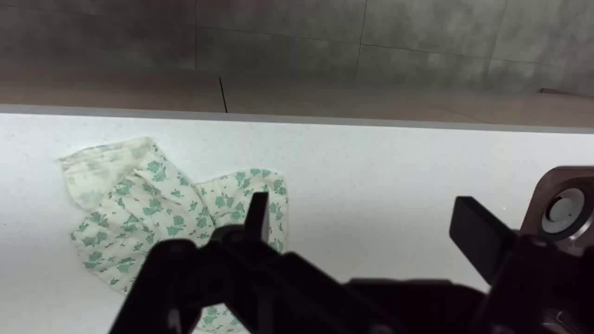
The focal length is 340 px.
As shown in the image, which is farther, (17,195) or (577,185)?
(577,185)

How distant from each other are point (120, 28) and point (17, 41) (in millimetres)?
300

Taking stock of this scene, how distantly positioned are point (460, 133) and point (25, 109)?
542 millimetres

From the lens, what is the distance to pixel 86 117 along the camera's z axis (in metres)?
0.37

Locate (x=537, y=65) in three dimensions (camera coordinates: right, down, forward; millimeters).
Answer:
(1057, -461, 1513)

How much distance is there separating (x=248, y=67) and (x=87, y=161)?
92.9 centimetres

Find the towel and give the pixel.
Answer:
(144, 213)

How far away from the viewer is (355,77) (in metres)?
1.35

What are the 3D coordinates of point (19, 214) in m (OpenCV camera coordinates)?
(-0.321, 0.053, 0.391)

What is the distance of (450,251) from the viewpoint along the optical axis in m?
0.58

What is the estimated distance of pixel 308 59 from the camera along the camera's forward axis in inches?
50.27

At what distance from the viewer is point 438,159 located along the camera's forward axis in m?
0.50

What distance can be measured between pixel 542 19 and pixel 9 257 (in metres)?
1.87

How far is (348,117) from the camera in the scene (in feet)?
1.64

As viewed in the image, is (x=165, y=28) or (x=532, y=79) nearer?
(x=165, y=28)

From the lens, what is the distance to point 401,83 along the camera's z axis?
55.02 inches

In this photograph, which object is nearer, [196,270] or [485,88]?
[196,270]

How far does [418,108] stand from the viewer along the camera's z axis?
0.64 metres
